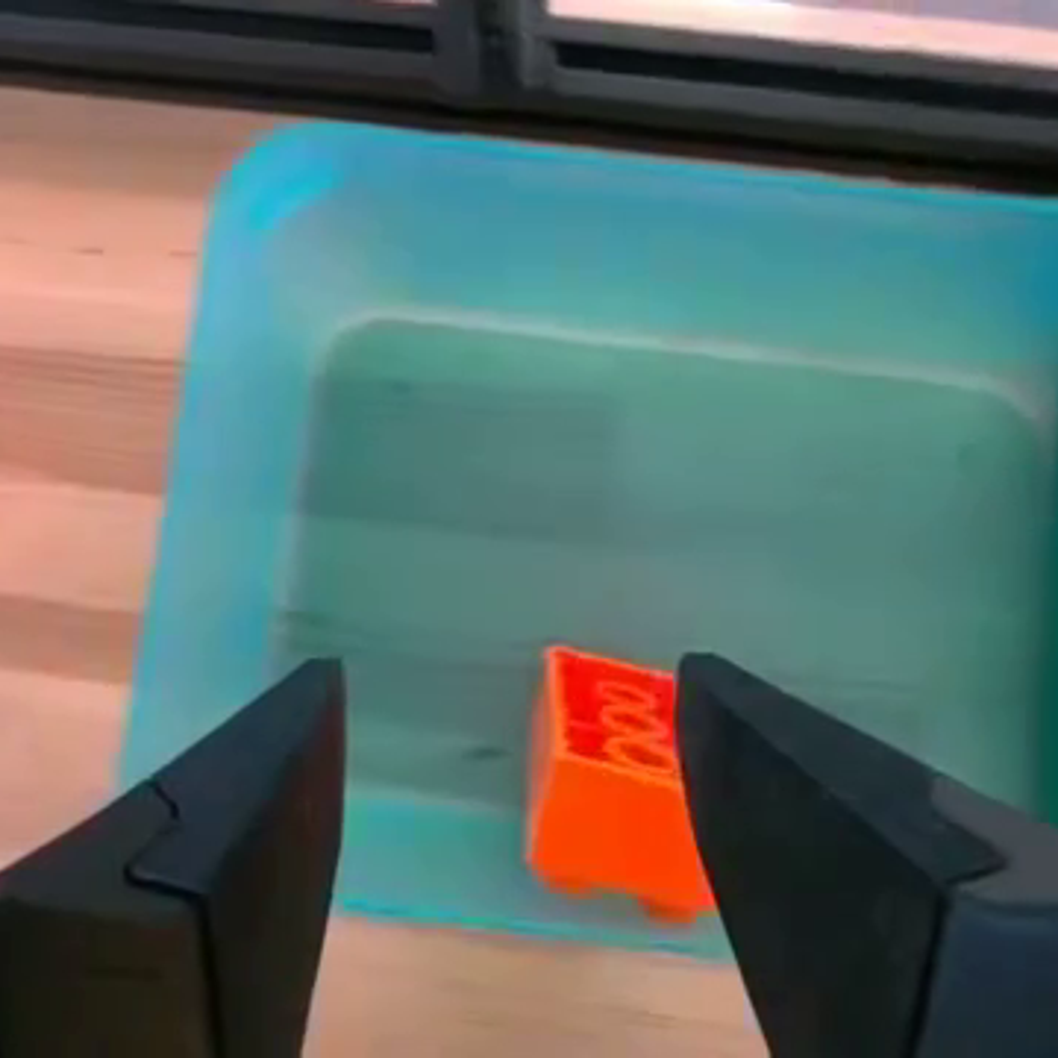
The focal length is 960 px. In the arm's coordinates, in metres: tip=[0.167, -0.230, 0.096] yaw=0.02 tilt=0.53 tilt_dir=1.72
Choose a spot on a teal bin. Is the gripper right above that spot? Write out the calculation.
Teal bin: pixel (709, 351)
Where the gripper would land: (513, 693)
Error right in the picture ≈ 0.047 m
Error up in the picture ≈ 0.080 m
Picture right, in the arm's axes = (cos(yaw), sin(yaw)) = (cos(0.02), sin(0.02)) = (1.000, 0.020)
Picture up, in the arm's axes = (-sin(yaw), cos(yaw)) = (-0.020, 1.000)
Move = error right · picture right + error up · picture up = 0.047 · (1.000, 0.020) + 0.080 · (-0.020, 1.000) = (0.045, 0.081) m
New position = tip + move = (0.167, -0.230) + (0.045, 0.081) = (0.212, -0.149) m
Length of the move = √(0.045² + 0.081²) = 0.093 m
Lined up (within 0.02 m)? 0.093 ≥ 0.02, so no
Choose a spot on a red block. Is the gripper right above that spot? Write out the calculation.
Red block: pixel (615, 771)
Where the gripper would land: (513, 693)
Error right in the picture ≈ 0.017 m
Error up in the picture ≈ -0.013 m
Picture right, in the arm's axes = (cos(yaw), sin(yaw)) = (cos(0.02), sin(0.02)) = (1.000, 0.020)
Picture up, in the arm's axes = (-sin(yaw), cos(yaw)) = (-0.020, 1.000)
Move = error right · picture right + error up · picture up = 0.017 · (1.000, 0.020) + (-0.013) · (-0.020, 1.000) = (0.017, -0.013) m
New position = tip + move = (0.167, -0.230) + (0.017, -0.013) = (0.184, -0.243) m
Length of the move = √(0.017² + (-0.013)²) = 0.021 m
Lined up (within 0.02 m)? 0.021 ≥ 0.02, so no
